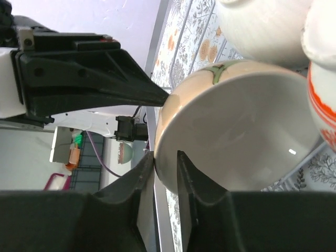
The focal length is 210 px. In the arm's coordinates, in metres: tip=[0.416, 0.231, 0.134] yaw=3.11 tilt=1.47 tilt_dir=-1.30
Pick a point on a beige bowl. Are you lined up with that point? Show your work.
Beige bowl: pixel (236, 131)
Where the gripper would land, going straight down: (170, 154)
Gap right in the picture ≈ -0.003 m
Gap up in the picture ≈ 0.027 m
Picture right, in the arm's axes = (cos(yaw), sin(yaw)) = (cos(3.11), sin(3.11)) = (-1.000, 0.032)
Picture up, in the arm's axes = (-sin(yaw), cos(yaw)) = (-0.032, -1.000)
Move = gap right · picture right + gap up · picture up = -0.003 · (-1.000, 0.032) + 0.027 · (-0.032, -1.000) = (0.002, -0.027) m
Goal = tip + move = (0.416, 0.231) + (0.002, -0.027) = (0.418, 0.204) m
Length of the move = √(0.002² + (-0.027)²) = 0.027 m
Lined up (within 0.02 m)? 0.027 ≥ 0.02, so no
